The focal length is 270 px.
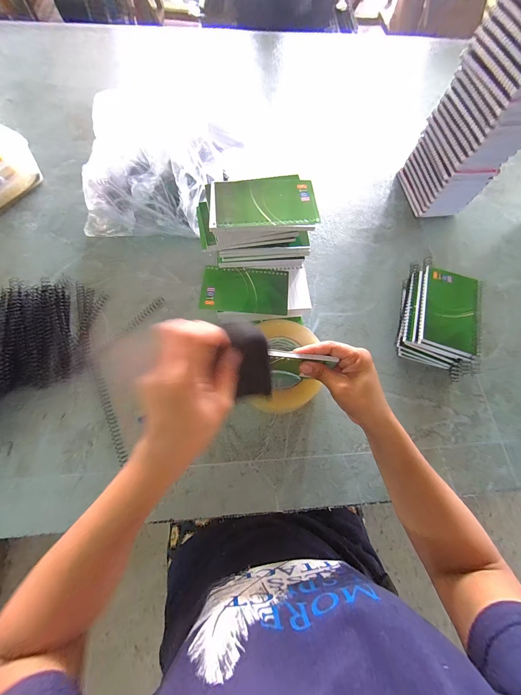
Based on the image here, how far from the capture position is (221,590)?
291mm

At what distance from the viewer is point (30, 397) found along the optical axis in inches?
15.35

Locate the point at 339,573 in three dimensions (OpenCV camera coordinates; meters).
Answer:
(0.087, 0.247, 0.298)

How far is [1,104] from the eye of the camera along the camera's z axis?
0.623m

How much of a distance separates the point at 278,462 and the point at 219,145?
0.520 m

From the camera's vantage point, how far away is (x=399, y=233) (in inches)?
21.24

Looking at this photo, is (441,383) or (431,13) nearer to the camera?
(441,383)

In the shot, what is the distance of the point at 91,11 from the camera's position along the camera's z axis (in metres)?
1.054

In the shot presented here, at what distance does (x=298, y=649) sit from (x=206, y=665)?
0.070 meters

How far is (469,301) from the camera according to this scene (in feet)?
1.316

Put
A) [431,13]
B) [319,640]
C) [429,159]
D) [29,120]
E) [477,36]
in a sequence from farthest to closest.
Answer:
[431,13] → [29,120] → [429,159] → [477,36] → [319,640]

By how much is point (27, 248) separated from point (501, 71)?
778mm

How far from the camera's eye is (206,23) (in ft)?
5.494

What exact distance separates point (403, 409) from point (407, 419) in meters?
0.015

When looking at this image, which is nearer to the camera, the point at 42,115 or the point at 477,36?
the point at 477,36

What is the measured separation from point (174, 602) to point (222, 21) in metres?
2.653

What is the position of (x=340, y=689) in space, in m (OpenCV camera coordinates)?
(0.055, 0.234, 0.187)

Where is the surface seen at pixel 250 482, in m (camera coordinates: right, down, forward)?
(-0.013, 0.184, 0.373)

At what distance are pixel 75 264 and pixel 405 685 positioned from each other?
637mm

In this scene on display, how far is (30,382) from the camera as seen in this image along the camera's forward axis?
39.3cm

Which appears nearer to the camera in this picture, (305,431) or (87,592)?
(87,592)

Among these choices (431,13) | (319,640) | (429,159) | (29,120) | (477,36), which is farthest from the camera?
(431,13)

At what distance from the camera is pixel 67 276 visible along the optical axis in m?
0.464
